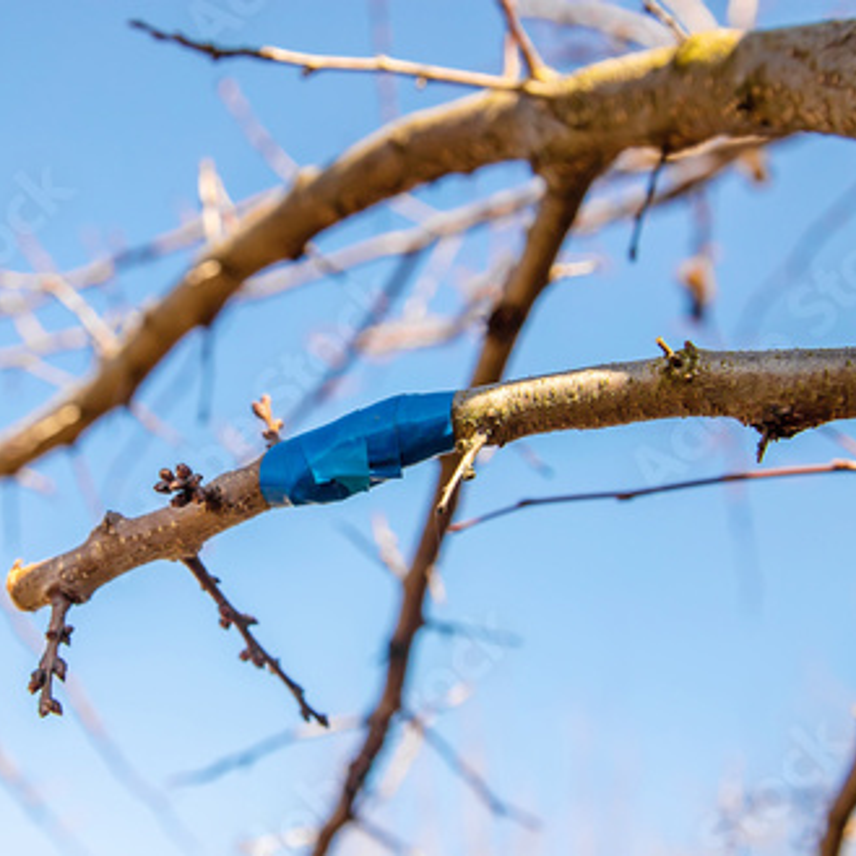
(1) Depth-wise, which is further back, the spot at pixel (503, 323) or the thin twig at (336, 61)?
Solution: The spot at pixel (503, 323).
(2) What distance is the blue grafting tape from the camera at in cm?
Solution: 36.2 cm or so.
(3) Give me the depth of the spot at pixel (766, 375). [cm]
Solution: That's 34.6 cm.
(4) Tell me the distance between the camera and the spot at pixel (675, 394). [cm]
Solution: It's 35.2 cm away.
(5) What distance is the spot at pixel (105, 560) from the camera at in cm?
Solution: Depth: 37.8 cm.
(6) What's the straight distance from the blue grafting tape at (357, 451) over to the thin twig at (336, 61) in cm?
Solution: ~18.5 cm
